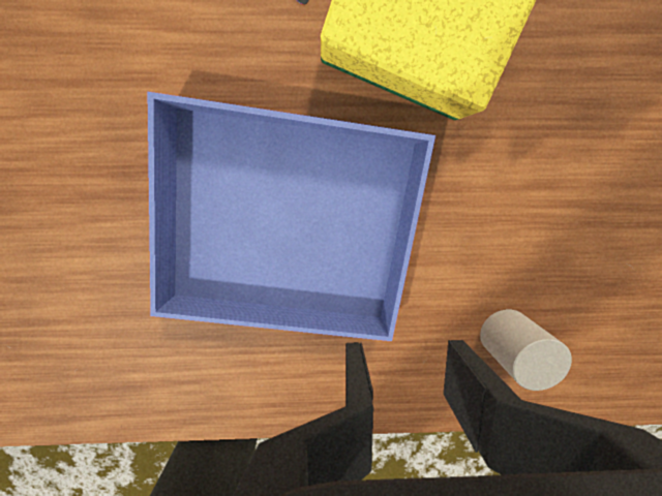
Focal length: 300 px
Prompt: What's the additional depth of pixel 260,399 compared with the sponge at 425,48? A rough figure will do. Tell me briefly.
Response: 9 cm more distance.

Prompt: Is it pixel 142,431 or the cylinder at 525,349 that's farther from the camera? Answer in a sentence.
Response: That's pixel 142,431.

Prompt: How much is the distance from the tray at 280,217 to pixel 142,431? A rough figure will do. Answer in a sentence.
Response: That's roughly 22 cm.

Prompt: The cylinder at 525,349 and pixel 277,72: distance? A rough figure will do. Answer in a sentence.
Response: My estimate is 24 cm.

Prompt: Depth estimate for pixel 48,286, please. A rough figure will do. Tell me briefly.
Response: 22 cm or so.

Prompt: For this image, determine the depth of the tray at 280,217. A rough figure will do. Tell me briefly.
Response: Depth: 21 cm.

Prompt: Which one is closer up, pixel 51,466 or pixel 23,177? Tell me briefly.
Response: Pixel 23,177, by the look of it.

